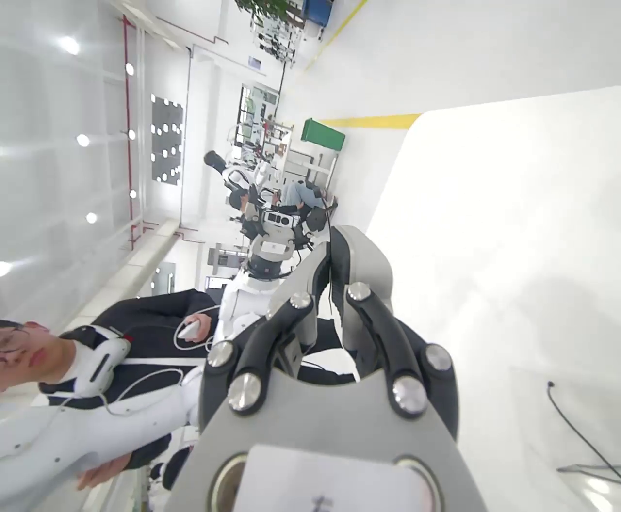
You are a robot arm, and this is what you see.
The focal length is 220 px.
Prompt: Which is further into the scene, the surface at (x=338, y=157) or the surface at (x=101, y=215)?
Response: The surface at (x=101, y=215).

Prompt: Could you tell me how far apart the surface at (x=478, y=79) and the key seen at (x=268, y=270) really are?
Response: I don't see any key in this image.

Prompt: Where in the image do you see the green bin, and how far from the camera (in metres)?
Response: (x=321, y=134), 2.39 m

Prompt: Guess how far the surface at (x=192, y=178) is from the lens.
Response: 5.83 m.

